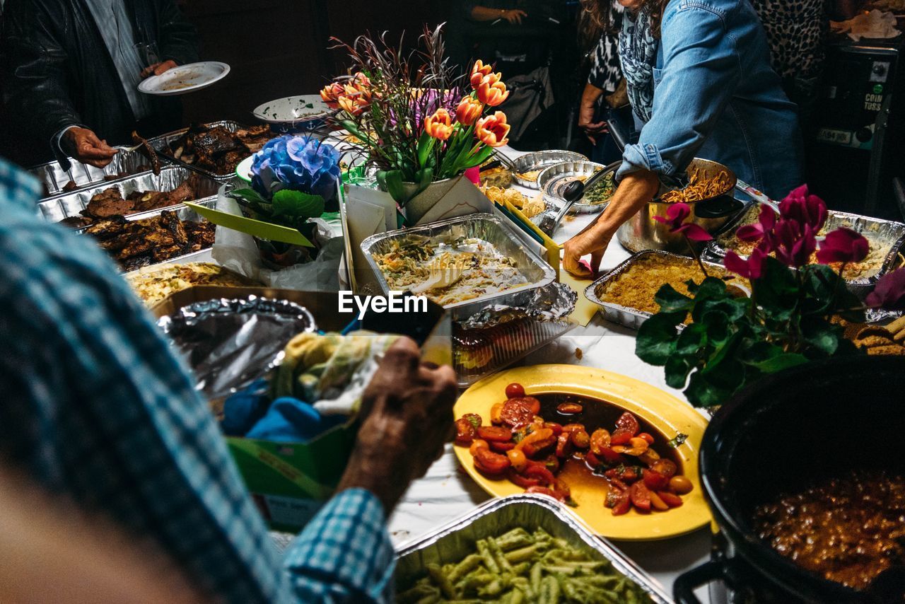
**what is distance of the aluminum foil tray near (x=468, y=230) to the camera**
approx. 156 cm

**What depth would a depth sensor at the camera report for the tulip bouquet near (x=418, y=112)?**
approx. 153 cm

**Please tell me whether the stainless steel bowl near (x=659, y=231) or the yellow oval plate near (x=622, y=397) is farther from the camera.**
the stainless steel bowl

